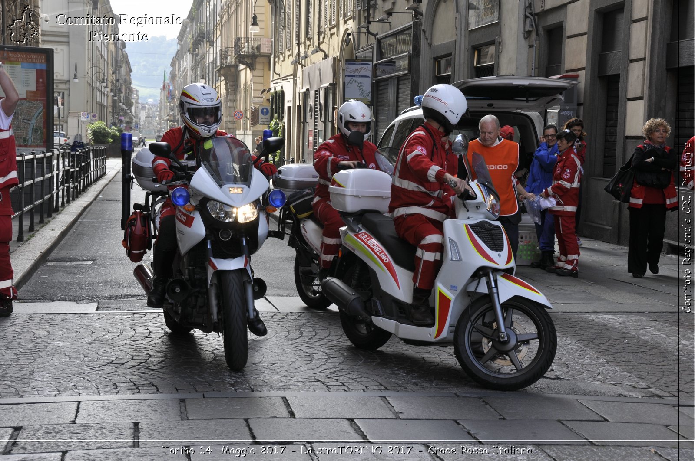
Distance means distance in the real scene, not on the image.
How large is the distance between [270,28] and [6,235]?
4825cm

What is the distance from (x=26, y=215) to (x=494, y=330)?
12.7m

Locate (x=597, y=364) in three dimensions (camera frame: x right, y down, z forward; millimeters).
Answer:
(1644, 881, 5840)

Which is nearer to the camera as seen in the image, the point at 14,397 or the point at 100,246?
the point at 14,397

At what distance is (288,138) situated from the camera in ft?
149

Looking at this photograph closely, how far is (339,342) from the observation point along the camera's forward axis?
633cm

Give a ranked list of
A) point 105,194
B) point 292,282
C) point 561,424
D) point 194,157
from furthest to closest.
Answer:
1. point 105,194
2. point 292,282
3. point 194,157
4. point 561,424

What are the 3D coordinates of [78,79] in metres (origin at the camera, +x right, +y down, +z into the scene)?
(-22.12, -12.43, 72.88)

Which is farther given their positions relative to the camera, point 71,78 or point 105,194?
point 71,78

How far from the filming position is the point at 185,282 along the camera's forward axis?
18.2ft

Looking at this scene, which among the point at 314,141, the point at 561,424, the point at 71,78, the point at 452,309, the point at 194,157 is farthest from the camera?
the point at 71,78

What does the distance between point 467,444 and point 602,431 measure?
28.9 inches

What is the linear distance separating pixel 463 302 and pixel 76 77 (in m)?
70.6

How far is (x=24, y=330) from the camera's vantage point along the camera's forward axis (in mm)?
6434

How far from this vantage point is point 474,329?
512cm

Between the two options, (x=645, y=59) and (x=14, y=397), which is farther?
(x=645, y=59)

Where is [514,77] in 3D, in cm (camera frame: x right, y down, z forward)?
(196, -180, 1042)

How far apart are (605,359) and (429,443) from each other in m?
2.40

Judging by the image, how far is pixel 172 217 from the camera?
18.9ft

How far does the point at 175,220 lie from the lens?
5.75 m

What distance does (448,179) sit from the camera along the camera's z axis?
512cm

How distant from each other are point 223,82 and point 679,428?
7132cm

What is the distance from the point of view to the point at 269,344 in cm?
618
